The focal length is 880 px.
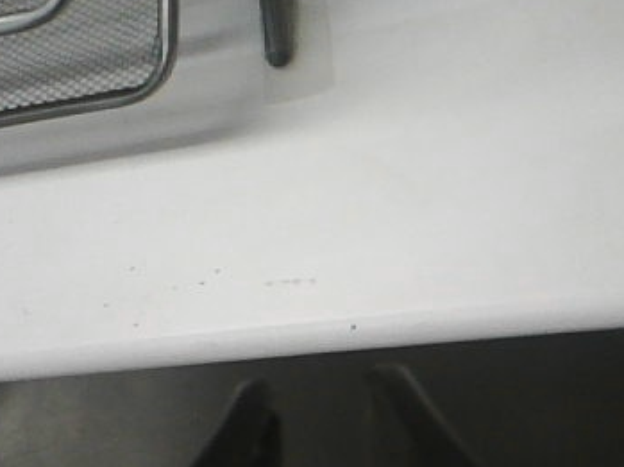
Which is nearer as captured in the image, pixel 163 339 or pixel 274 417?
pixel 274 417

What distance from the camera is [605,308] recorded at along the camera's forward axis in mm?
297

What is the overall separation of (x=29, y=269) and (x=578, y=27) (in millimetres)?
242

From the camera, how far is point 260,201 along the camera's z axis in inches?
13.70

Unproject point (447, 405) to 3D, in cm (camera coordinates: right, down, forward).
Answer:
(13.9, 17.5, 90.9)

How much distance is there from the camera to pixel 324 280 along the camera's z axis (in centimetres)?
33.1

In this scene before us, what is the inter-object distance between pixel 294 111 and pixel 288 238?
0.053m

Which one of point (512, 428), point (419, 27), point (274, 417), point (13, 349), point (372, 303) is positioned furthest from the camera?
point (512, 428)

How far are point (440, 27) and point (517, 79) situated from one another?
0.038m

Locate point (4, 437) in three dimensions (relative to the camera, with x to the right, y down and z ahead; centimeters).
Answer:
(-44.5, 29.4, 129.4)

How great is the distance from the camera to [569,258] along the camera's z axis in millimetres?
303

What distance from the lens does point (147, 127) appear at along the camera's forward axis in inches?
14.73

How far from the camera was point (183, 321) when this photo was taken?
0.346 metres

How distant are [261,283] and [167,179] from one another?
64 millimetres

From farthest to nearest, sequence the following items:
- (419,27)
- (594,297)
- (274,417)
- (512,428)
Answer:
(512,428) > (419,27) > (594,297) > (274,417)

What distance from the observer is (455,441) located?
93 mm

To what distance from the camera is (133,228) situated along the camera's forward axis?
364 millimetres

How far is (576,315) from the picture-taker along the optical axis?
300 mm

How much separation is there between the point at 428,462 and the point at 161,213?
0.285 meters

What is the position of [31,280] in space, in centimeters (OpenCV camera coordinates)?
(-11.9, 2.0, 37.4)

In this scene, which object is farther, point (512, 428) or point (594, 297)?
point (512, 428)

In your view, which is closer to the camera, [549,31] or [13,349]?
[549,31]

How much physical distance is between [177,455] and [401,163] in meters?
0.948
